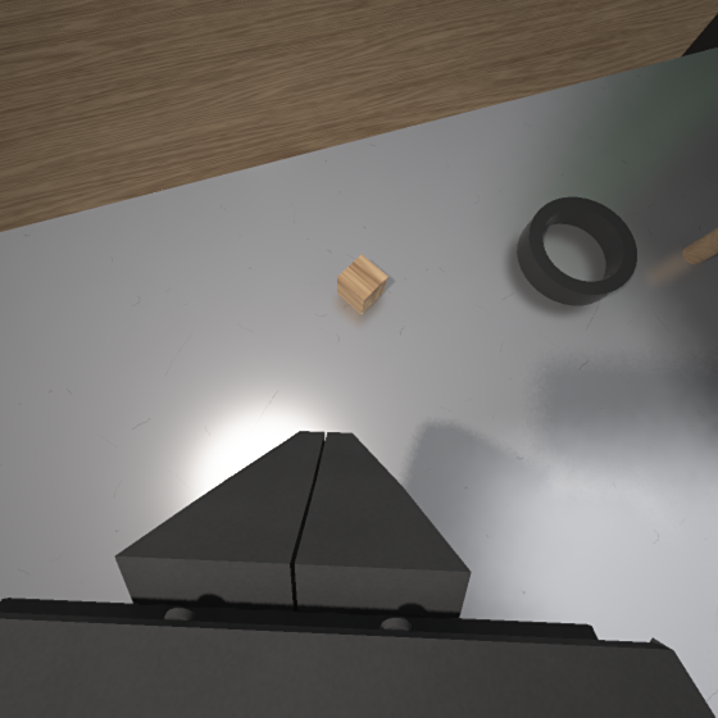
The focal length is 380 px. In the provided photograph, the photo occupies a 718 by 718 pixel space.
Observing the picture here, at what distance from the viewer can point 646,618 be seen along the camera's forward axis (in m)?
0.289

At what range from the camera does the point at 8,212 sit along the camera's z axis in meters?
1.228

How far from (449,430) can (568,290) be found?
16.3 centimetres

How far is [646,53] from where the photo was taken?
5.288ft

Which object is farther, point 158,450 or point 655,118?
point 655,118

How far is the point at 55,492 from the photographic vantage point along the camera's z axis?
287 mm

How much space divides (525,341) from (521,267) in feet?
0.245

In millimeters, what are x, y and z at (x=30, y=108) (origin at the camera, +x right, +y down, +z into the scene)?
(-1160, -884, 1342)

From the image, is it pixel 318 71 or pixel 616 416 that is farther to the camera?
pixel 318 71

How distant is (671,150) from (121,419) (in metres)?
0.610

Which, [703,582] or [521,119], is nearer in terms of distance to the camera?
[703,582]

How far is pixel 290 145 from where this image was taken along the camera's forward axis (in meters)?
1.368

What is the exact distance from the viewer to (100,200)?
126.1 cm

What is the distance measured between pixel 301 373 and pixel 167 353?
115 mm

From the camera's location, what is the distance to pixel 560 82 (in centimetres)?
153.5

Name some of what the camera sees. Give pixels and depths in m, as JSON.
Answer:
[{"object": "cylinder", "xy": [701, 248], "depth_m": 0.361}, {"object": "cube", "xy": [362, 283], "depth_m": 0.316}]

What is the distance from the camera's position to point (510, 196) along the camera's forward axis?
387mm

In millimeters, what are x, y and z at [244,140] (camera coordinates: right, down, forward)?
(-411, -782, 1362)
